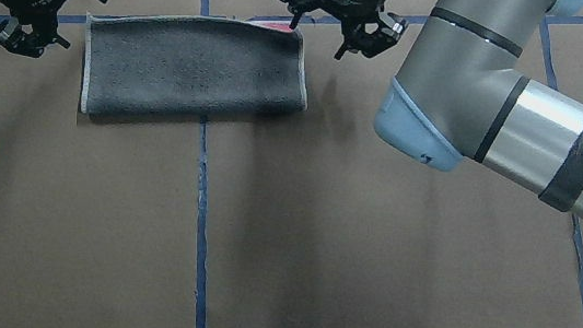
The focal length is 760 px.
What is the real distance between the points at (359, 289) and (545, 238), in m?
0.208
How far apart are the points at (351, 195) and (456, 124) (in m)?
0.265
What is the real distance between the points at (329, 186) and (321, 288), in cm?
10.9
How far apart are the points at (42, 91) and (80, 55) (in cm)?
6.0
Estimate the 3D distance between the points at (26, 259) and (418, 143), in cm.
43.2
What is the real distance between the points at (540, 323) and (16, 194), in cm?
56.2
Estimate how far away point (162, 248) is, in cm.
80.0
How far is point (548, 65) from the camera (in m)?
0.883
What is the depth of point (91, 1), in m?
0.901
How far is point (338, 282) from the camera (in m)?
0.790
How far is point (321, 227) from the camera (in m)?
0.814
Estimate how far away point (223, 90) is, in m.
0.852
